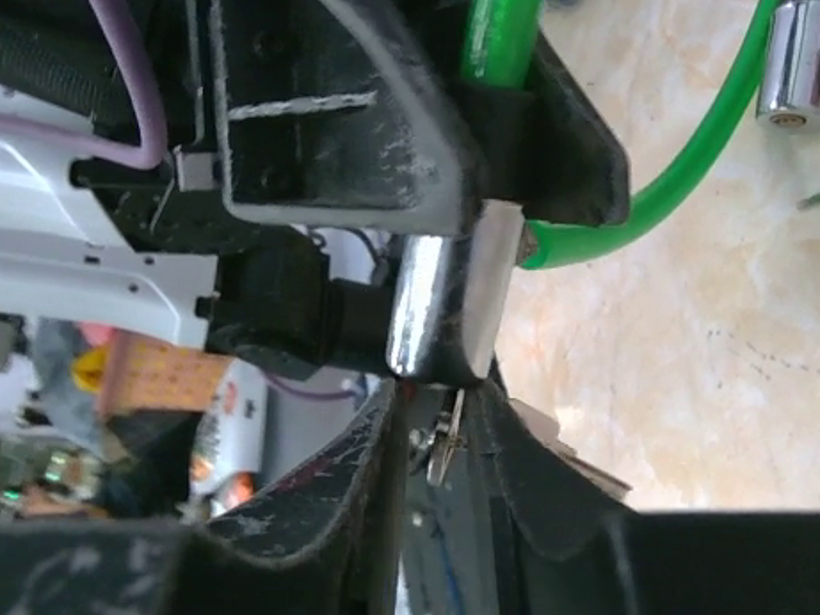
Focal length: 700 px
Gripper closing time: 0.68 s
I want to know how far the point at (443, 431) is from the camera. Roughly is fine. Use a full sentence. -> The point at (443, 431) has a depth from the camera of 15 cm.
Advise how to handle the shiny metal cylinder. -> Grip it firmly around its smooth sides and move it slowly so that it doesn't slip or pull on whatever is attached.
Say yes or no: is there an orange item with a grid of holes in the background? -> Yes, an orange item with a grid of holes is in the blurry background on the left.
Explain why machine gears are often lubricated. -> Lubrication reduces friction and wear between the teeth and helps carry away heat.
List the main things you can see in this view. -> There are black gripper fingers, a shiny metal cylinder, a bright green cable, a purple cable, white and black robot parts, and a pale marbled surface.
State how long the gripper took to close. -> 0.68 seconds
